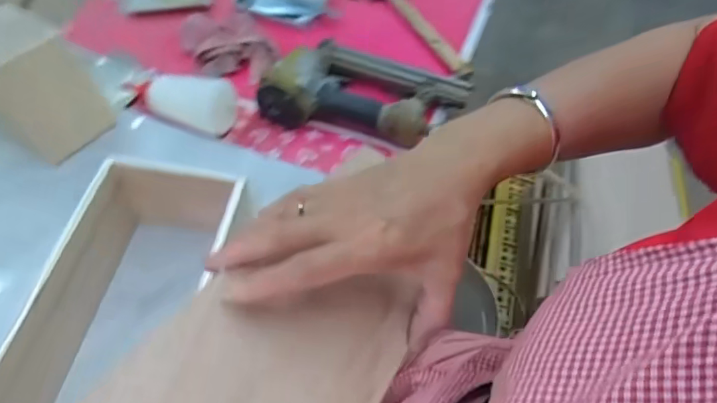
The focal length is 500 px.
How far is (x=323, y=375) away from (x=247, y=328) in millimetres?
53

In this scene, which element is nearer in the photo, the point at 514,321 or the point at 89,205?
the point at 89,205

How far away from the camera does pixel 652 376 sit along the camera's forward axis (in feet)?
0.630

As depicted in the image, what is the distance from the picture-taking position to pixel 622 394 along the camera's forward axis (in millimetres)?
195

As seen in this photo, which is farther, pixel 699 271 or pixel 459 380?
pixel 459 380

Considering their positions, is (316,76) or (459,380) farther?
(316,76)

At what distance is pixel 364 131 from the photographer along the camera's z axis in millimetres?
610

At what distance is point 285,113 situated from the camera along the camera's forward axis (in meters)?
0.593

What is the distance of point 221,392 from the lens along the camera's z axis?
0.263 metres

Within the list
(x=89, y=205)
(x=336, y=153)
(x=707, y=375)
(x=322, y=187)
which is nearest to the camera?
(x=707, y=375)

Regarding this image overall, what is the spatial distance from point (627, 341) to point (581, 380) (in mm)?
26

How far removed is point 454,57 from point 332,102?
221 mm

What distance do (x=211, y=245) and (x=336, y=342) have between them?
23.4cm

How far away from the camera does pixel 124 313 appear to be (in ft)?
1.445

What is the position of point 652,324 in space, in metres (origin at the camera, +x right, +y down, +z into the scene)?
(0.126, 0.053, 0.213)

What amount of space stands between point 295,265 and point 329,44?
1.514 ft

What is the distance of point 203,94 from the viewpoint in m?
0.585

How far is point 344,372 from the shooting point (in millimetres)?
300

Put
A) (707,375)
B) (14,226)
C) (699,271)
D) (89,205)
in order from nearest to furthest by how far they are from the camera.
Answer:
(707,375)
(699,271)
(89,205)
(14,226)

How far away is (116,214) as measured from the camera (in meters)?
0.444

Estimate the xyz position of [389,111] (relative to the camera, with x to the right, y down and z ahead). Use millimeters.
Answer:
(36, -106, 594)

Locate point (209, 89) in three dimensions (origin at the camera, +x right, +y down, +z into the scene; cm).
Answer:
(-17.5, -13.1, 58.3)

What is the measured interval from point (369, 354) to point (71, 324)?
0.951 ft
